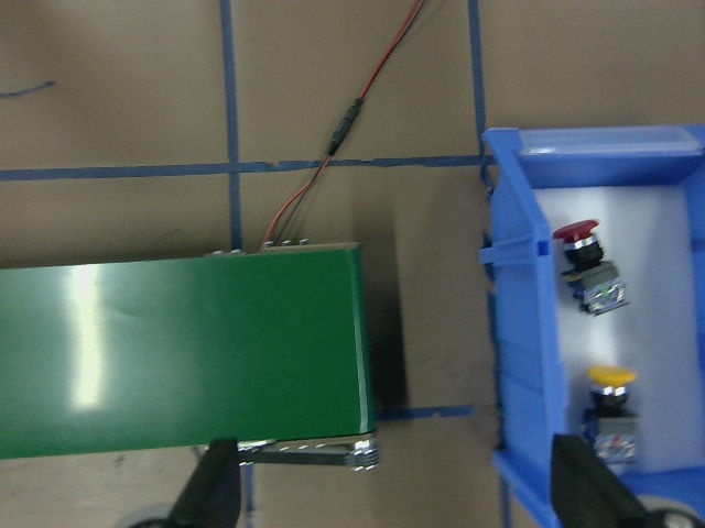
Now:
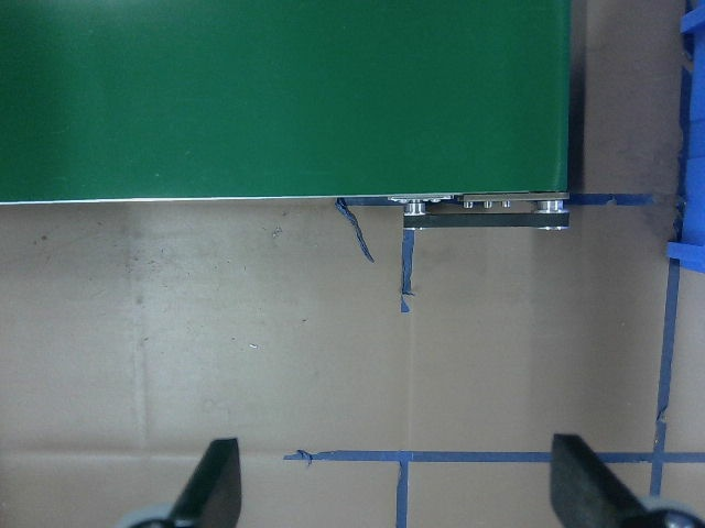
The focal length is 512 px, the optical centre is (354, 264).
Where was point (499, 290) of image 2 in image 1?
[340, 505]
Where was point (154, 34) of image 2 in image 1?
out of view
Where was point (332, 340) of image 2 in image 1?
out of view
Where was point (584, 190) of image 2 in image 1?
[410, 405]
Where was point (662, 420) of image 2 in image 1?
out of view
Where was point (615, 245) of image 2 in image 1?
[444, 454]
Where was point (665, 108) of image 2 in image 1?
[476, 327]
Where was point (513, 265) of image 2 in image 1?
[351, 479]
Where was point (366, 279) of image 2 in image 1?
hidden
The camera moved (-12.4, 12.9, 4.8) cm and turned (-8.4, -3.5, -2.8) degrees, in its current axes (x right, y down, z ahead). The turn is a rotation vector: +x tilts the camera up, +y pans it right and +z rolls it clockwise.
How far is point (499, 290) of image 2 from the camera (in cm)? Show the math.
Same point in image 1: (340, 505)
Lens distortion: small
Without the rotation = (340, 505) rotated by (8.4, 3.5, 2.8) degrees = (362, 418)
Parallax in x = 362 − 499 = -137 px
Pixels from centre = 362 − 354 = 8 px
Depth = (focal length × move right − pixels from centre × move ahead) / parallax = (512 × (-12.4) − 8 × 4.8) / (-137) = (-6348.8 − 38.4) / (-137) = -6387.2 / (-137) = 46.6 cm
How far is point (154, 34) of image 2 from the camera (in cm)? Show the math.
Same point in image 1: out of view, so can't triangulate
Depth by eye ≈ 37.4 cm
